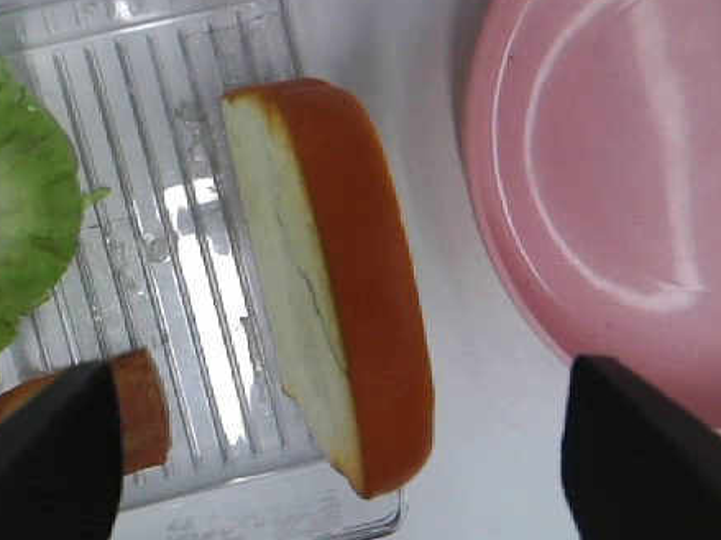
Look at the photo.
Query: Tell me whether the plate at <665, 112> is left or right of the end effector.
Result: I'd say right.
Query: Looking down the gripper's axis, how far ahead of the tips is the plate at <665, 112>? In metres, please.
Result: Approximately 0.188 metres.
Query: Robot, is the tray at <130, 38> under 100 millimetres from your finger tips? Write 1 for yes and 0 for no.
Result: 0
